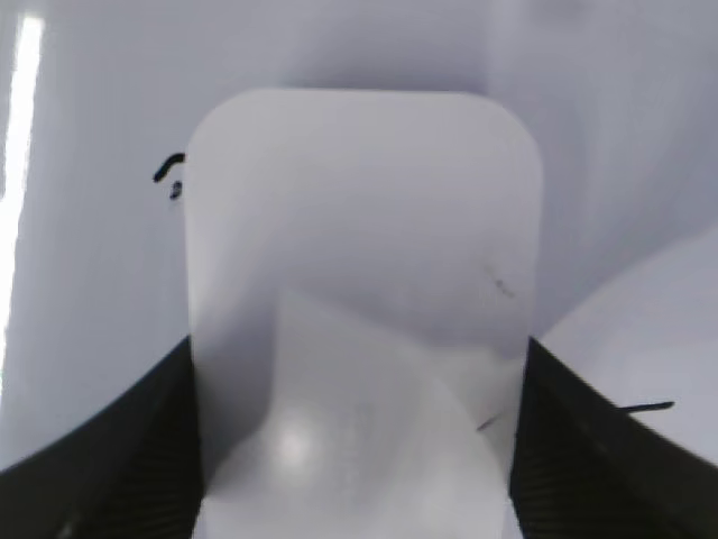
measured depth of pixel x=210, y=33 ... 111 mm.
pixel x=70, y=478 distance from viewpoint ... 68 mm.
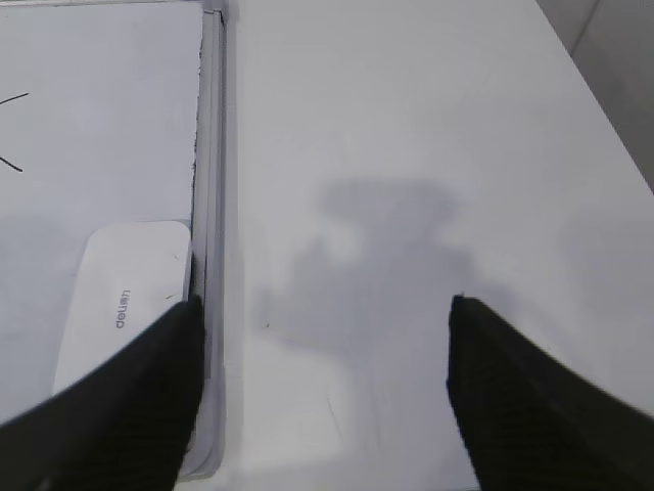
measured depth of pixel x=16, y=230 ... 346 mm.
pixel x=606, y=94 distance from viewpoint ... 572 mm.
